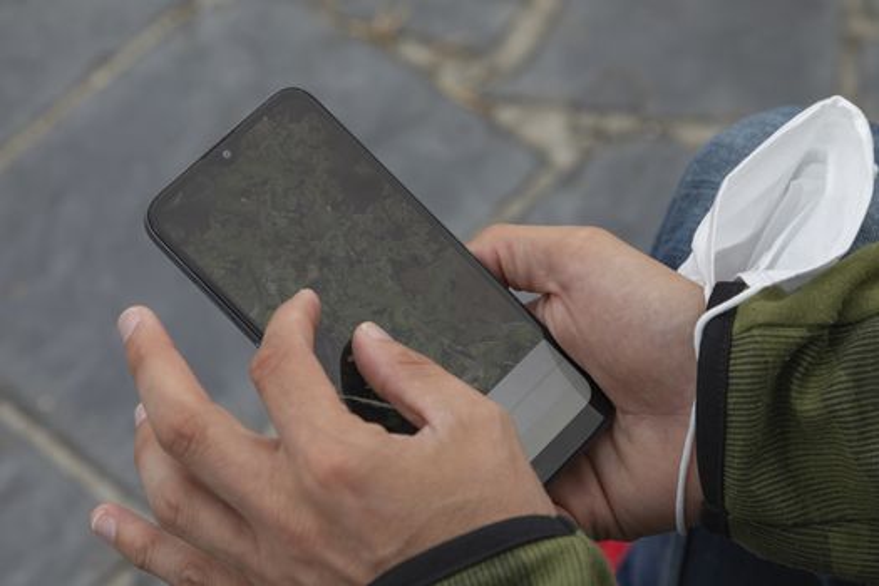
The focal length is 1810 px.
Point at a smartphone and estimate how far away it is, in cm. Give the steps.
Position in the image: (364, 270)
Edge pixels: (196, 163), (598, 427)
Size in the image = √((598 - 196)² + (427 - 163)²) = 481 px
True size ≈ 16.5 cm
Distance from the camera = focal length × true size / size in the image = 1810 × 16.5 / 481 = 62.1 cm
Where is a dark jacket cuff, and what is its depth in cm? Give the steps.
Position in the image: (714, 406)
Edge pixels: (710, 529), (720, 285)
Size in the image = √((720 - 710)² + (529 - 285)²) = 244 px
True size ≈ 7.3 cm
Distance from the camera = focal length × true size / size in the image = 1810 × 7.3 / 244 = 54.2 cm
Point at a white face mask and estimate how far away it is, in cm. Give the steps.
Position in the image: (782, 216)
Edge pixels: (675, 521), (849, 102)
Size in the image = √((849 - 675)² + (521 - 102)²) = 454 px
True size ≈ 14.9 cm
Distance from the camera = focal length × true size / size in the image = 1810 × 14.9 / 454 = 59.4 cm
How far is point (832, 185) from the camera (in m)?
0.586
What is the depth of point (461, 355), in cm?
61.9
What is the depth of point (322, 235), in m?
0.625
